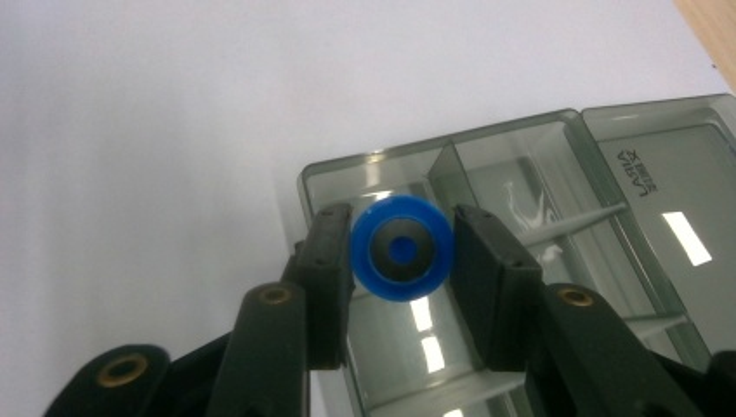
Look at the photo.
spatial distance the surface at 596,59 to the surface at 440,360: 8.4 inches.
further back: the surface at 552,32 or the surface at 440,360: The surface at 552,32.
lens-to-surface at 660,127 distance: 8.4 inches.
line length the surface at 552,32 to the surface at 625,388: 10.2 inches.
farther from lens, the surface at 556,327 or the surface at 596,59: The surface at 596,59.
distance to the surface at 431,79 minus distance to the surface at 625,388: 6.8 inches.
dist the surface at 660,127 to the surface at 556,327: 8.5 inches.
